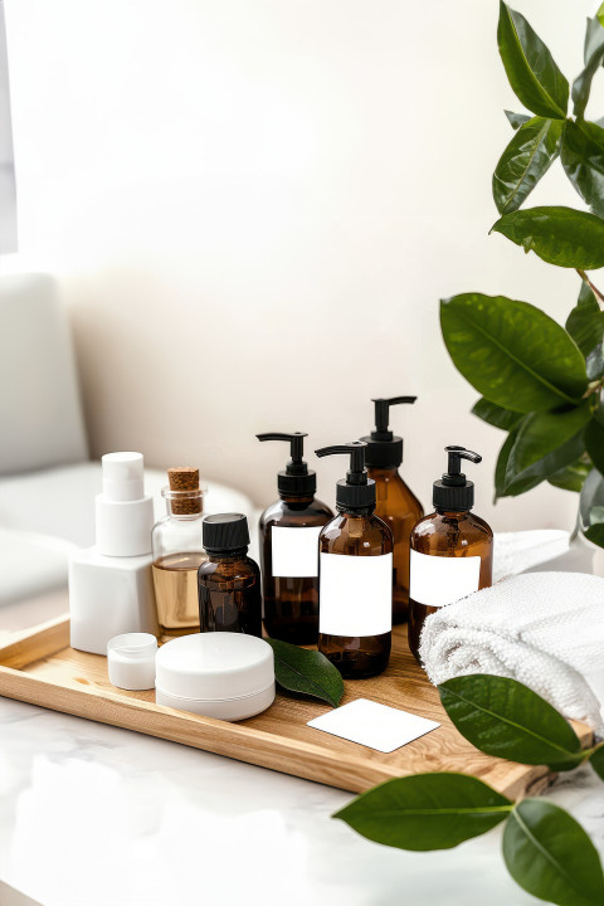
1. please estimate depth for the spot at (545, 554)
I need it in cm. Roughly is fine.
It's roughly 132 cm from the lens.
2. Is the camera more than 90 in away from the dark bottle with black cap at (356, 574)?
no
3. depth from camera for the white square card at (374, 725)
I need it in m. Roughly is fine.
Its depth is about 1.07 m.
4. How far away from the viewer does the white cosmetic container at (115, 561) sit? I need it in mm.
1193 mm or so.
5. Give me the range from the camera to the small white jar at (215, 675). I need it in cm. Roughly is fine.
I'd estimate 107 cm.
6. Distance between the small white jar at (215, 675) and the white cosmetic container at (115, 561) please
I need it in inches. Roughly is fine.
I get 7 in.
